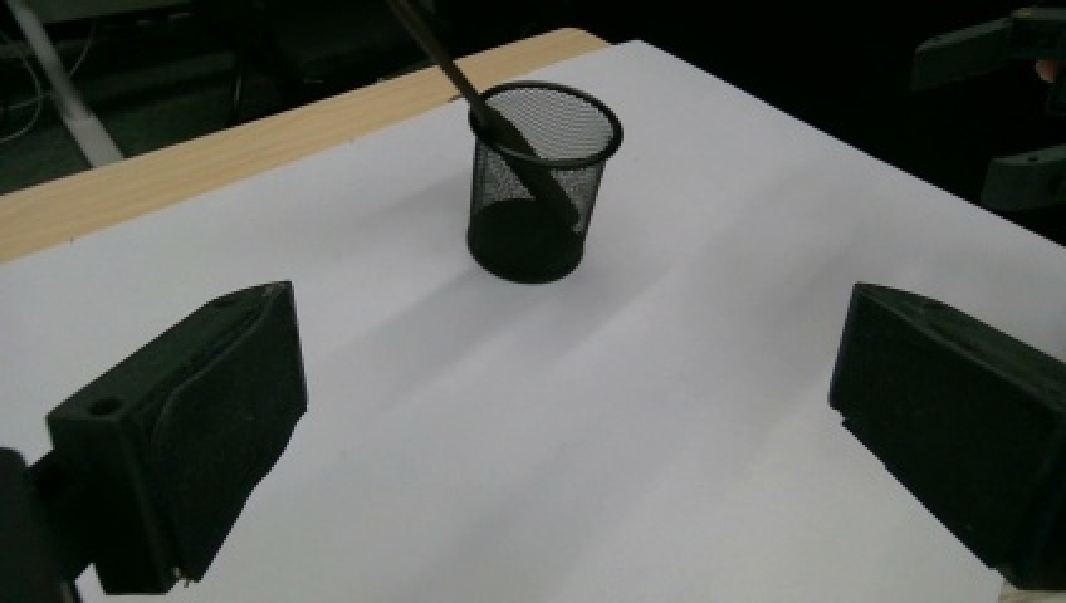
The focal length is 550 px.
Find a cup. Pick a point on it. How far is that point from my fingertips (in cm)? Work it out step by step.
Where the fingertips would meet: at (579, 337), depth ≈ 11.4 cm
Cup: at (539, 174), depth ≈ 29.6 cm
Ahead = object depth - fingertip depth = 29.6 - 11.4 = 18.2 cm
Right of the fingertips ≈ -0.6 cm
Down from the fingertips ≈ -7.6 cm
Total distance = √(ahead² + right² + down²) = √(18.2² + (-0.6)² + (-7.6)²) = 19.7 cm
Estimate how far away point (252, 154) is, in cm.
44.7
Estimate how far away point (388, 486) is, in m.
0.264
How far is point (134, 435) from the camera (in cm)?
5.6
